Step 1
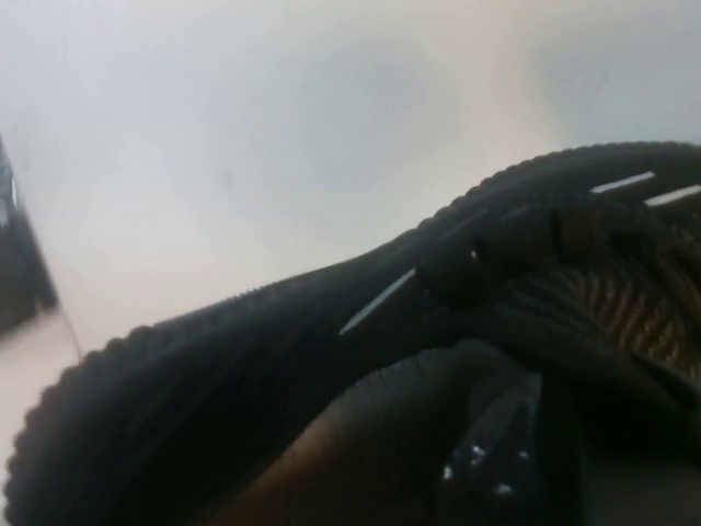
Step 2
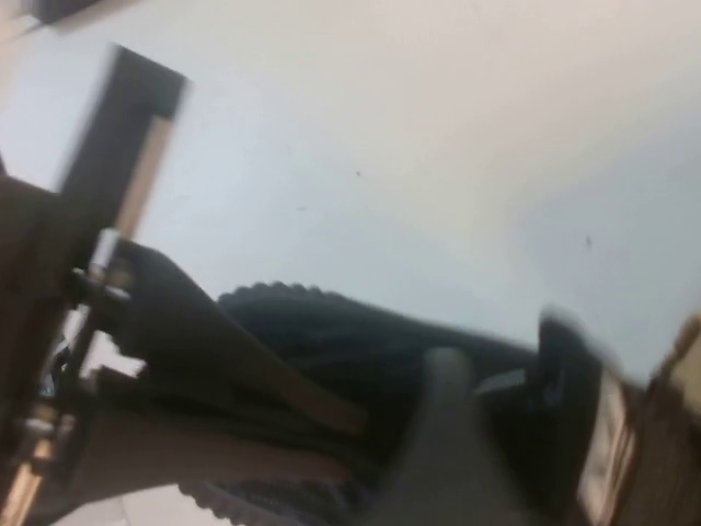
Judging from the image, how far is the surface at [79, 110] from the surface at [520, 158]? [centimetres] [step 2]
40.2cm
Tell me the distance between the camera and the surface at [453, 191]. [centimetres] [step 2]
46.7cm
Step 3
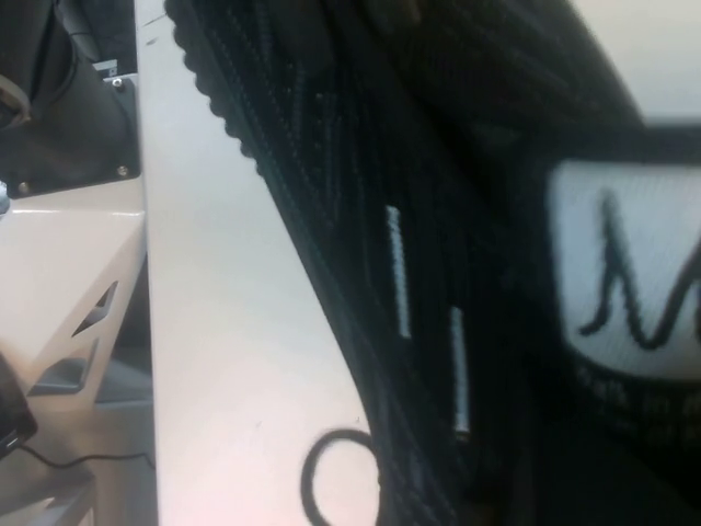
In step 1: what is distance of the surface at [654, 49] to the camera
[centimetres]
40.3cm
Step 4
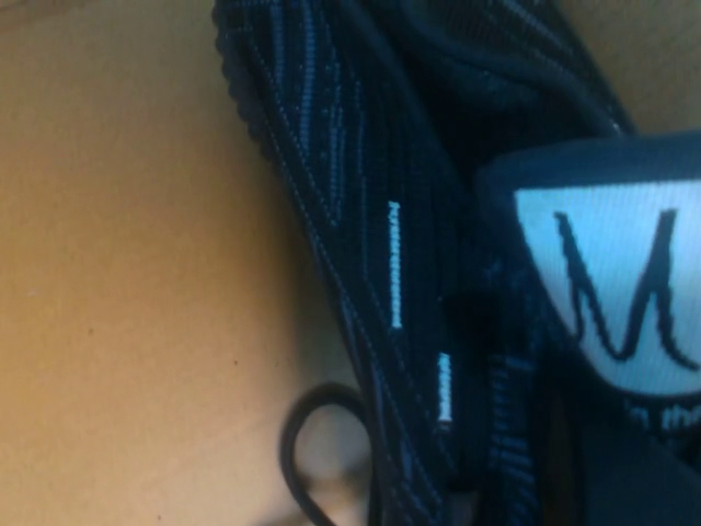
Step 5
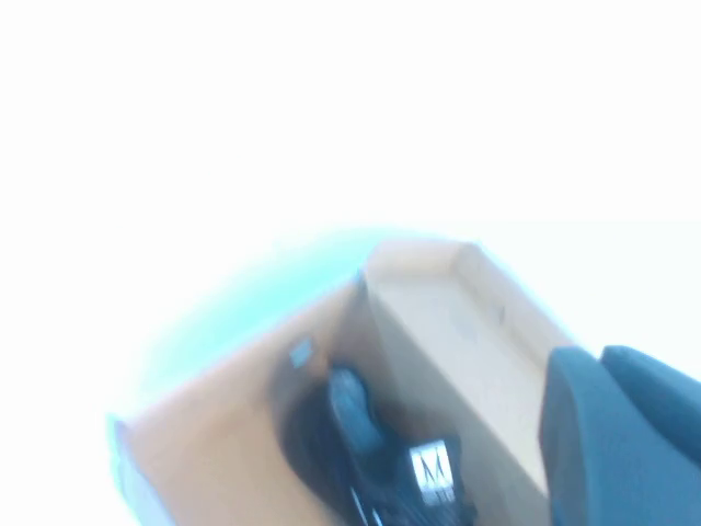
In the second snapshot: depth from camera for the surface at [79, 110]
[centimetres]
61.2cm
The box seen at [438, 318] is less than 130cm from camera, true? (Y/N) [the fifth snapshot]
Y
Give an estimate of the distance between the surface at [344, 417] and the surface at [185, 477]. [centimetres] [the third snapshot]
10.2cm
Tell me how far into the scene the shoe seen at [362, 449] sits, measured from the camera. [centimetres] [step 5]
47.8cm
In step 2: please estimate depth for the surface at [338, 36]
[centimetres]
54.2cm
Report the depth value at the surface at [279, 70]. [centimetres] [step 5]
79.1cm
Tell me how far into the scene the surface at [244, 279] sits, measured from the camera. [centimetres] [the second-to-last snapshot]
21.1cm
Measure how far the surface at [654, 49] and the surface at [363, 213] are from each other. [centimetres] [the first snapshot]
20.2cm
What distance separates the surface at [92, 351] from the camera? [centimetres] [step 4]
19.8cm
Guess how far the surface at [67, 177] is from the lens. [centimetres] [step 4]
20.5cm
